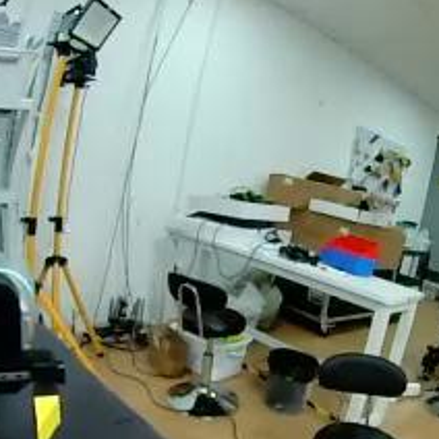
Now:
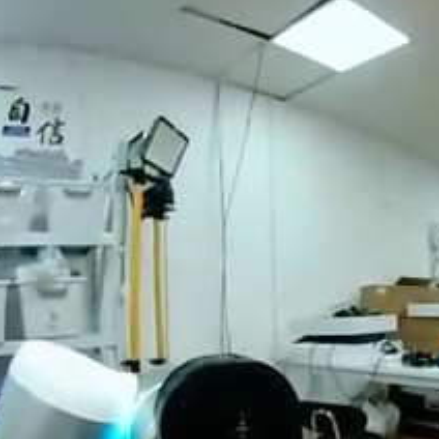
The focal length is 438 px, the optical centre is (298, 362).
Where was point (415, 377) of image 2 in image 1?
[286, 270]
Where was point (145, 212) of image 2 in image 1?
[68, 79]
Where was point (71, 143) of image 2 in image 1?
[14, 6]
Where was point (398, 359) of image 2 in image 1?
[276, 249]
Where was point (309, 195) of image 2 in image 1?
[239, 79]
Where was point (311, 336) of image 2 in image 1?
[204, 213]
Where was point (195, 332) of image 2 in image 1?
[97, 194]
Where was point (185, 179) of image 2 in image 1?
[115, 48]
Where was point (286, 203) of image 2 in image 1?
[213, 83]
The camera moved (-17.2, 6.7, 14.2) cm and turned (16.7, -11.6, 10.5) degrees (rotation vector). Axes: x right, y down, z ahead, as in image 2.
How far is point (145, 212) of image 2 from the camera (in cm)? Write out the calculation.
Same point in image 1: (68, 79)
Lens distortion: too large to triangulate
Estimated depth ≈ 163.9 cm
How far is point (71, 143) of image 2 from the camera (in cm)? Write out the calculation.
Same point in image 1: (14, 6)
Lens distortion: too large to triangulate
Estimated depth ≈ 168.2 cm
